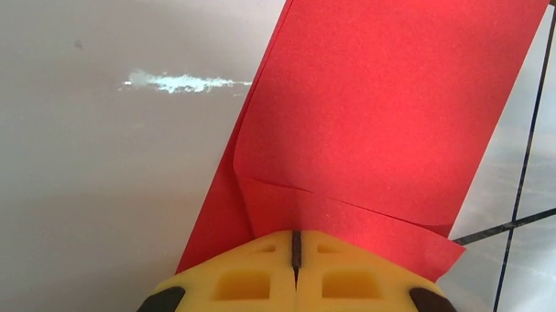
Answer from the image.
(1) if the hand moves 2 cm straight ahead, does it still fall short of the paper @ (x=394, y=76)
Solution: Yes.
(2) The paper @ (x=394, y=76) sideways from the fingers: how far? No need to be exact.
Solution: Right: 3 cm.
